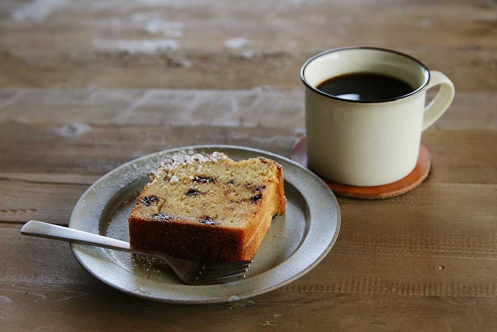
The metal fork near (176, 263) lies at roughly 0.493 m from the camera.
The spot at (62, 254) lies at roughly 0.529 m from the camera.
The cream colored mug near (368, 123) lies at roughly 0.548 m from the camera.
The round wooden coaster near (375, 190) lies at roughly 0.571 m from the camera.
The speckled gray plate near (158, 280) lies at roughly 0.486 m from the camera.
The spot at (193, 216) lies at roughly 0.504 m from the camera.
